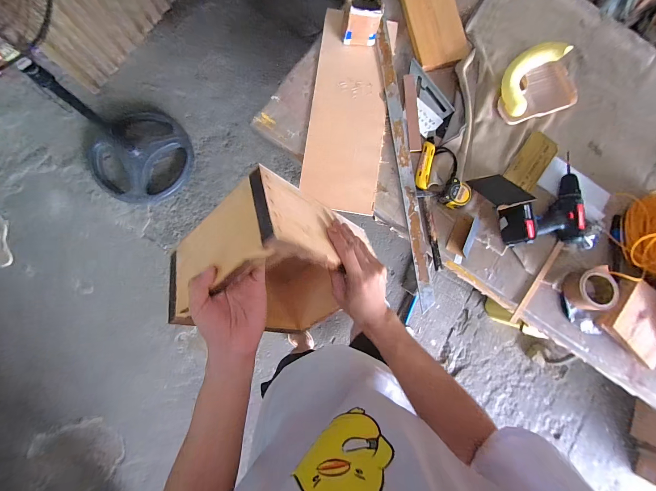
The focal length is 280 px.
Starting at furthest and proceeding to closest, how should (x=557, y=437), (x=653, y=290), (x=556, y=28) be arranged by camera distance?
(x=557, y=437) → (x=556, y=28) → (x=653, y=290)

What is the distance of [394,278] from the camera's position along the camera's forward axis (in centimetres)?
148.3

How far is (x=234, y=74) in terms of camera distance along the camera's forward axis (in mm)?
1584

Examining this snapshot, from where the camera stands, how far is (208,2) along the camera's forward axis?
63.85 inches

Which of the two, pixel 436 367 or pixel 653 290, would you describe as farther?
pixel 653 290

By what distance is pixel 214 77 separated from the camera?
1.56 meters

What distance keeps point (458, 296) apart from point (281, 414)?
4.312 feet

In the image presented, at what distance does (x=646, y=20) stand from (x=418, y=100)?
1.38m

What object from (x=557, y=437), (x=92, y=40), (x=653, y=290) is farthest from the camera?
(x=557, y=437)

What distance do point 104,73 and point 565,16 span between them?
1967 millimetres

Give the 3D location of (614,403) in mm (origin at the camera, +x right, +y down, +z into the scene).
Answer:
(1540, 851, 1499)

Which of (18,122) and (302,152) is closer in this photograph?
(302,152)

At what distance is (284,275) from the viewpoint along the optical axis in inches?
21.38

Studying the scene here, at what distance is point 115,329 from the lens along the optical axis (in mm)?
1373

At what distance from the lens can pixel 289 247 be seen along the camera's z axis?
0.31 meters

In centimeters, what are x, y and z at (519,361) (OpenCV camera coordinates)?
(103.2, 62.5, 150.3)

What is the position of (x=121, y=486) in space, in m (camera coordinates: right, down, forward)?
(-0.898, 1.052, 1.215)

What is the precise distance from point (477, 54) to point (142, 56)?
1658 mm

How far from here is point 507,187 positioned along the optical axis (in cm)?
72.5

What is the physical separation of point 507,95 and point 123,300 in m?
1.76

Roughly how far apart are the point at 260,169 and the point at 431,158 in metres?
0.53

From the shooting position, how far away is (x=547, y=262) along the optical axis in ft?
2.38
